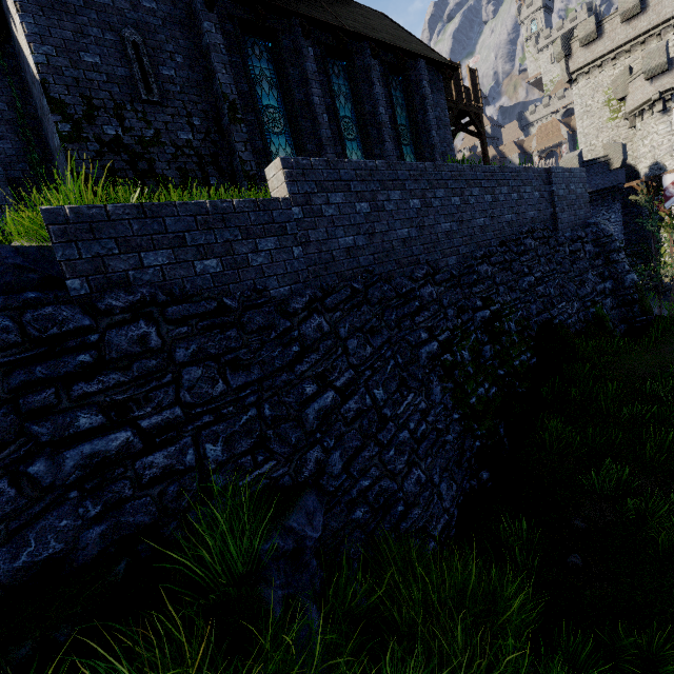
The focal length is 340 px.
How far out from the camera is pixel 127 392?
3664 mm

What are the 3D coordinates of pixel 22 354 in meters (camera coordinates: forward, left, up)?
(3.21, 3.00, -0.17)

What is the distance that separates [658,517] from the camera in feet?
18.1

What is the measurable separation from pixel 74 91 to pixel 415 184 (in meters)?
7.60

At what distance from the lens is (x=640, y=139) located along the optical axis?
96.7ft

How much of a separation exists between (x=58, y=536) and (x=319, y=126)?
11502 millimetres

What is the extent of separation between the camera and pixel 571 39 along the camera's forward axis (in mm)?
32188

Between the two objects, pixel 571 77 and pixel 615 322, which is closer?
pixel 615 322

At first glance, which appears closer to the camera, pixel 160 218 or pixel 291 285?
pixel 160 218

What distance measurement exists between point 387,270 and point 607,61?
137ft

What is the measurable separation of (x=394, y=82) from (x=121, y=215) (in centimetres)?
1378

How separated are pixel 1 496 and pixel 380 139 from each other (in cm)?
1376

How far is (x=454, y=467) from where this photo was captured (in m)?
6.39

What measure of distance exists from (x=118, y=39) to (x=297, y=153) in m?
4.84

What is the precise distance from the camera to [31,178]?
906 centimetres

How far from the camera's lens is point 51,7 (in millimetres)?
7051

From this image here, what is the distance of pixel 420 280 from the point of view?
22.6 ft

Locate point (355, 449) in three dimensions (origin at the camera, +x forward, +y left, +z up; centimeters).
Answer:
(522, -29, -174)

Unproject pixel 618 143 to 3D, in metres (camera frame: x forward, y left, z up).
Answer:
(27.50, -22.99, 15.77)

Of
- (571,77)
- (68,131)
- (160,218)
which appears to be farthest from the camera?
(571,77)

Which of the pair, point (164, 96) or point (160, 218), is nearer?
point (160, 218)

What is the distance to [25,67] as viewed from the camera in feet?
26.6

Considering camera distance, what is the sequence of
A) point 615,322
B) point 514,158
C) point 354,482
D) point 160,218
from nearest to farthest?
point 160,218 < point 354,482 < point 615,322 < point 514,158
